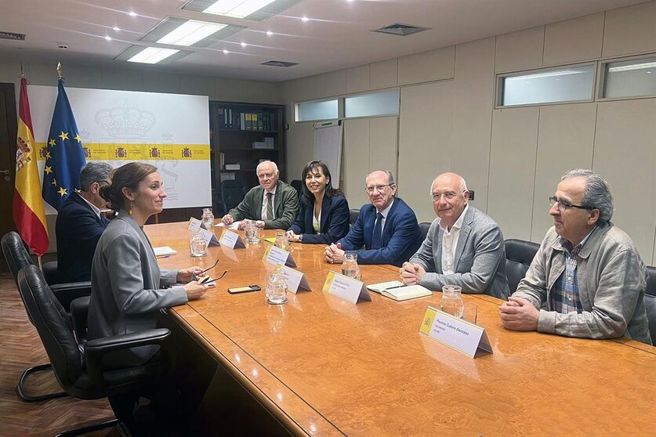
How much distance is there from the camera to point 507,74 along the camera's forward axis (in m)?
4.46

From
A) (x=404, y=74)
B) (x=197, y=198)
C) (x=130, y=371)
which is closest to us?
(x=130, y=371)

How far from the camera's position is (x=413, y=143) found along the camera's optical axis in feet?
18.0

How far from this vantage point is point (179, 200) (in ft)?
21.0

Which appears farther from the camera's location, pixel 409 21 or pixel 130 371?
pixel 409 21

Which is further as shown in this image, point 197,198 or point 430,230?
point 197,198

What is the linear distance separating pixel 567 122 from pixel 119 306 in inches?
153

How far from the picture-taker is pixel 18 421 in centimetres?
241

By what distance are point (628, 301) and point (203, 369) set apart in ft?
5.93

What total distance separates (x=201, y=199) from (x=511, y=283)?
501 centimetres

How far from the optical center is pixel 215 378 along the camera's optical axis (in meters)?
2.38

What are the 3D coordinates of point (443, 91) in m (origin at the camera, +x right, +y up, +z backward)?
(1.28, 1.42, -5.08)

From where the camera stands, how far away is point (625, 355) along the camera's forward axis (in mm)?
1357

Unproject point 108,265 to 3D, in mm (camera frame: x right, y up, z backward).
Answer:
(-863, -183, -1796)

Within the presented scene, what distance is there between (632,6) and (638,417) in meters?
3.64

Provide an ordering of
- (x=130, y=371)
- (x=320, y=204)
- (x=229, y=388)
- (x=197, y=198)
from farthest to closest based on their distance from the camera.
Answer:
(x=197, y=198)
(x=320, y=204)
(x=229, y=388)
(x=130, y=371)

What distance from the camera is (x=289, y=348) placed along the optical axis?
1422mm

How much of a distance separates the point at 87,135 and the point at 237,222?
298 cm

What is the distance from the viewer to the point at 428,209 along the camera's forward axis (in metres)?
5.35

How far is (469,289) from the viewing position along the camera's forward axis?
2.05 metres

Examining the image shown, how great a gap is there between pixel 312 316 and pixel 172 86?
6.03 meters

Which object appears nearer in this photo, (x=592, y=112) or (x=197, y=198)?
(x=592, y=112)

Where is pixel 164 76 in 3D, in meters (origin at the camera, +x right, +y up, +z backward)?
(-2.40, 2.09, -6.70)
